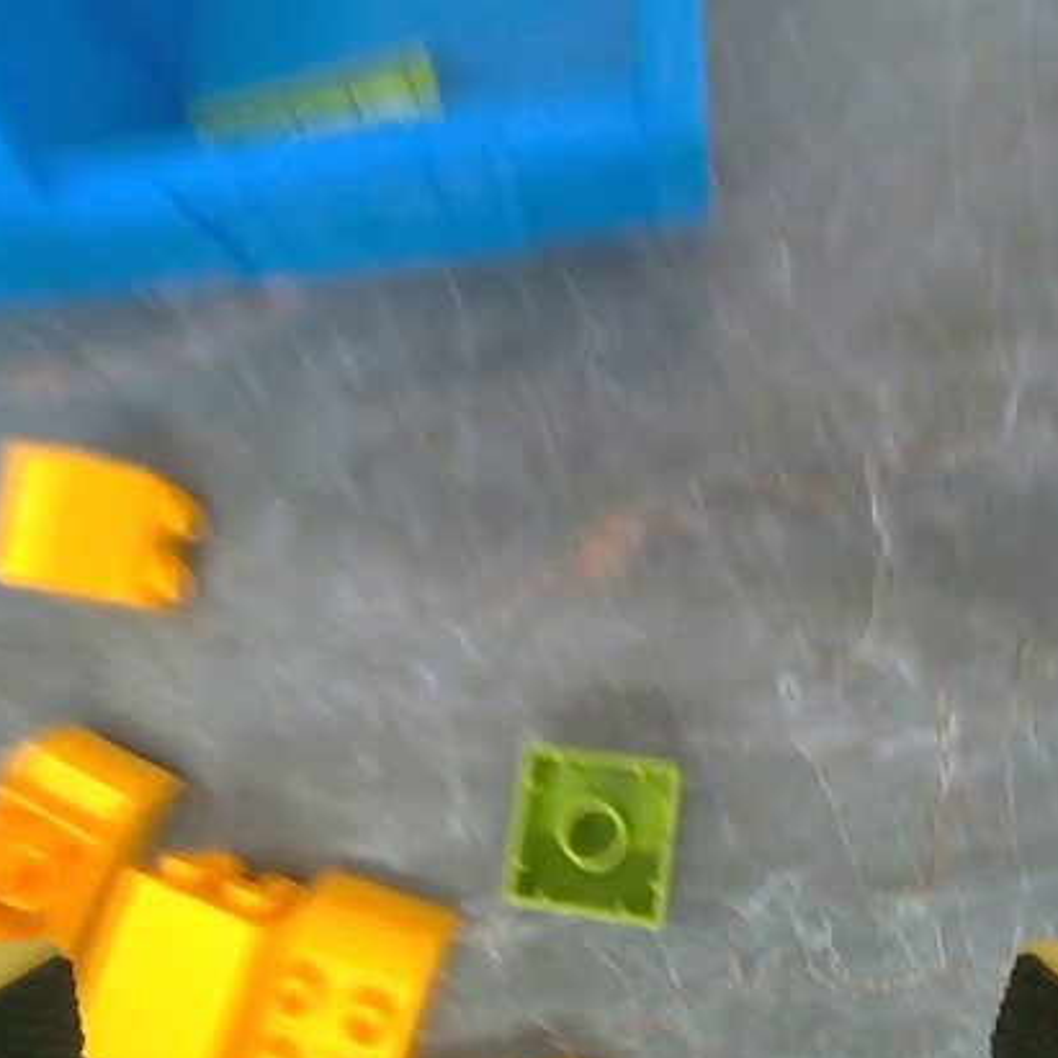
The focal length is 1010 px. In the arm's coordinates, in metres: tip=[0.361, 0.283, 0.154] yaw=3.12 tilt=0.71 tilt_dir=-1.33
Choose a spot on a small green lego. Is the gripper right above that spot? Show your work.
Small green lego: pixel (593, 830)
Where the gripper would land: (656, 910)
Offset right in the image ≈ -0.012 m
Offset up in the image ≈ 0.015 m
Image right, in the arm's axes = (cos(yaw), sin(yaw)) = (cos(3.12), sin(3.12)) = (-1.000, 0.022)
Image up, in the arm's axes = (-sin(yaw), cos(yaw)) = (-0.022, -1.000)
Move = offset right * image right + offset up * image up = -0.012 * (-1.000, 0.022) + 0.015 * (-0.022, -1.000) = (0.012, -0.015) m
Goal = tip + move = (0.361, 0.283) + (0.012, -0.015) = (0.373, 0.268) m
Length of the move = sqrt(0.012^2 + (-0.015)^2) = 0.019 m
Lined up (within 0.02 m)? 0.019 < 0.02, so yes
